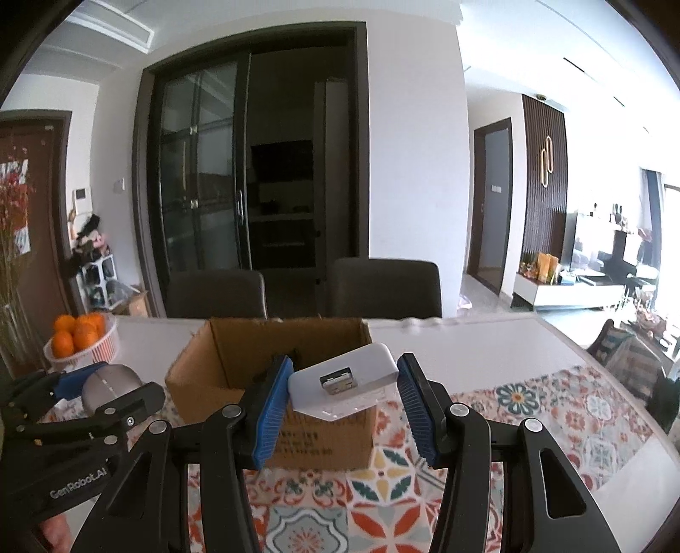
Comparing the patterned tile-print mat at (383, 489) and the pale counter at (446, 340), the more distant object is the pale counter.
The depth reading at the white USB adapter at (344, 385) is 102 mm.
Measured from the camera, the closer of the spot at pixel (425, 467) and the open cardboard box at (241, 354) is the spot at pixel (425, 467).
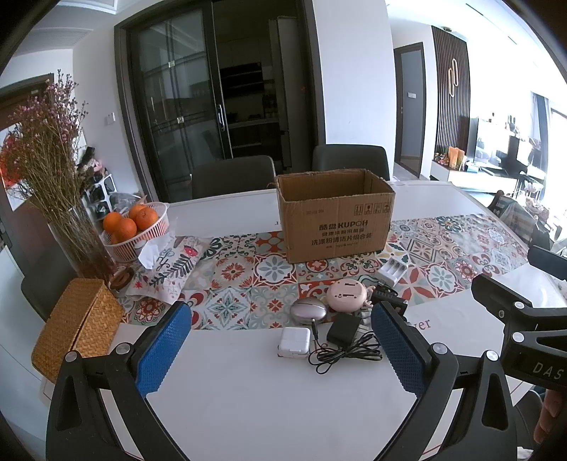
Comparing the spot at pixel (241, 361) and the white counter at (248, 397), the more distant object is the spot at pixel (241, 361).
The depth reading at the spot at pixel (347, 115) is 1345 mm.
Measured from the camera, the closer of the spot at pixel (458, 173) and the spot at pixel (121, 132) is the spot at pixel (121, 132).
